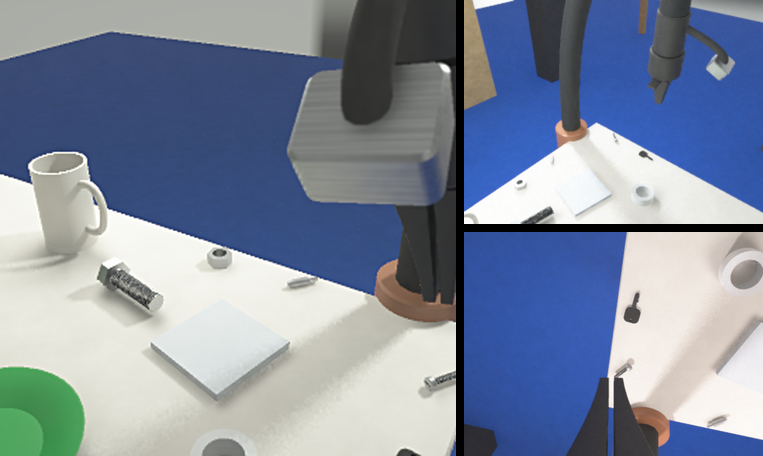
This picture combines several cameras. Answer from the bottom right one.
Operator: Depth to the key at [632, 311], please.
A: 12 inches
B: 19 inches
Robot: A
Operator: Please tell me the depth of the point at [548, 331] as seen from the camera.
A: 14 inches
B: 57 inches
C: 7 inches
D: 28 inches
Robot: B
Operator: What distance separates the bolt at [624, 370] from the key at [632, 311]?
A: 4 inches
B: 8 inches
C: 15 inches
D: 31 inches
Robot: A
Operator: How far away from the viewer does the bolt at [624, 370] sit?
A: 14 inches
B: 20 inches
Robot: A
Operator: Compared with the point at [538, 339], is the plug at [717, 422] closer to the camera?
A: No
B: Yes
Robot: B
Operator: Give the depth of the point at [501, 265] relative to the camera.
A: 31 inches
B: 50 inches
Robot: B
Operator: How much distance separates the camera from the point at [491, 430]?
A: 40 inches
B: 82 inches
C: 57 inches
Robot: B
